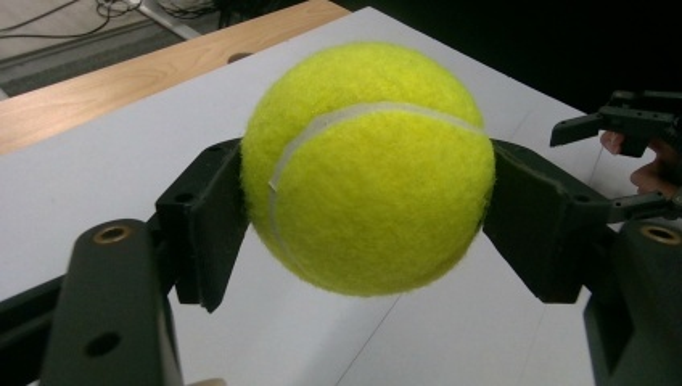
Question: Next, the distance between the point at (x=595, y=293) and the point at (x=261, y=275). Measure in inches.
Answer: 8.0 in.

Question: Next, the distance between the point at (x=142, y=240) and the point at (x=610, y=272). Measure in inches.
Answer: 3.8 in.

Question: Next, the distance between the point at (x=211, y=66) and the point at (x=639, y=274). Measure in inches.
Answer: 18.1 in.

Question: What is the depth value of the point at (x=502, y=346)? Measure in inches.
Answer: 9.5 in.

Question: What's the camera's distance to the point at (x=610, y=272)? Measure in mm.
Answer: 72 mm.

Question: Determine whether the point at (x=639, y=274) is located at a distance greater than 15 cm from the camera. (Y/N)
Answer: N.

